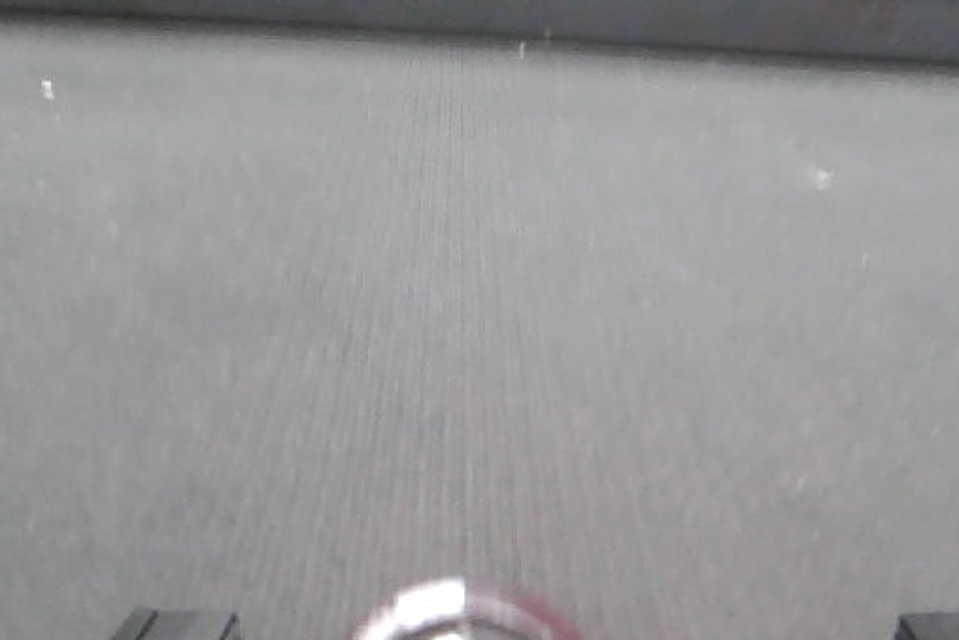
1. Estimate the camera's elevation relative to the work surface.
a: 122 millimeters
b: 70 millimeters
a: 122 millimeters
